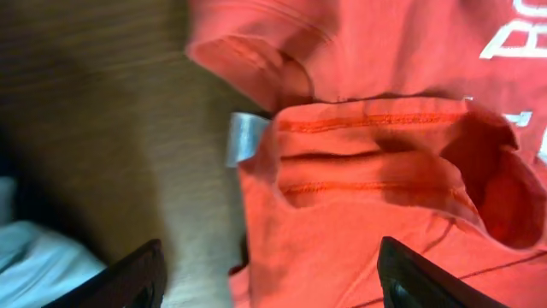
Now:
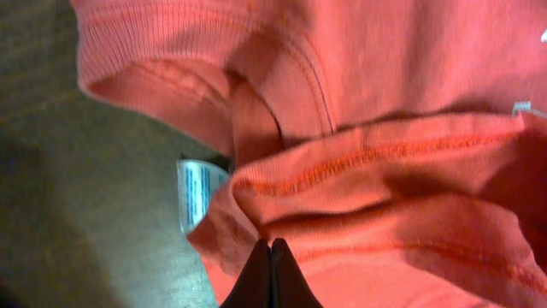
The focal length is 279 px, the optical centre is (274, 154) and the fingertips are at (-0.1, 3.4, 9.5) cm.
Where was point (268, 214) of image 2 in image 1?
[297, 149]
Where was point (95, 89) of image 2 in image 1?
[197, 51]
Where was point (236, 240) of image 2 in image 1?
[271, 168]
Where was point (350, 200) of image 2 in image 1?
[351, 147]
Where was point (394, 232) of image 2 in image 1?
[378, 174]
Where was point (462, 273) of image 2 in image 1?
[422, 199]
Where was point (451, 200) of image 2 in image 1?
[418, 156]
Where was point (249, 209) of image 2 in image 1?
[285, 144]
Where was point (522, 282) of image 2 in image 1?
[456, 200]
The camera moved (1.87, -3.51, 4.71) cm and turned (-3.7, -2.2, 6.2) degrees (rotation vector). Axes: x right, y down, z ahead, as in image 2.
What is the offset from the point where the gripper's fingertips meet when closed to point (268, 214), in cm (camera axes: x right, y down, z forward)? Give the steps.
Match in image 1: (297, 149)
Lens distortion: small
Without the rotation = (297, 149) rotated by (3.7, 2.2, -6.2) degrees = (306, 128)
Disparity in y = 128 - 214 = -86 px
Pixels from centre = 128 - 154 = -26 px
Depth = (focal length * move down - pixels from centre * move ahead) / disparity = (279 * (-3.51) - (-26) * 4.71) / (-86) = (-979.29 - (-122.46)) / (-86) = -856.83 / (-86) = 10.0 cm
Right of the camera = (x - centre x) * depth / focal length = (268 - 274) * 10.0 / 279 = -0.2 cm
Down from the camera = (y - centre y) * depth / focal length = (214 - 154) * 10.0 / 279 = 2.2 cm
From the fingertips = (right, down, depth) - fingertips = (-0.2, 2.2, 10.0) - (-0.1, 3.4, 9.5) = (-0.1, -1.2, 0.5) cm
Between the fingers? maybe
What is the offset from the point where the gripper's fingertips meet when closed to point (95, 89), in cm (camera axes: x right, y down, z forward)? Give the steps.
Match in image 1: (197, 51)
Lens distortion: small
Without the rotation = (197, 51) rotated by (3.7, 2.2, -6.2) degrees = (195, 40)
Disparity in x = 195 - 95 = 100 px
Pixels from centre = 195 - 274 = -79 px
Depth = (focal length * move right - pixels from centre * move ahead) / disparity = (279 * 1.87 - (-79) * 4.71) / 100 = (521.73 - (-372.09)) / 100 = 893.82 / 100 = 8.9 cm
Right of the camera = (x - centre x) * depth / focal length = (95 - 274) * 8.9 / 279 = -5.7 cm
Down from the camera = (y - centre y) * depth / focal length = (89 - 154) * 8.9 / 279 = -2.1 cm
From the fingertips = (right, down, depth) - fingertips = (-5.7, -2.1, 8.9) - (-0.1, 3.4, 9.5) = (-5.6, -5.5, -0.6) cm
Between the fingers? no
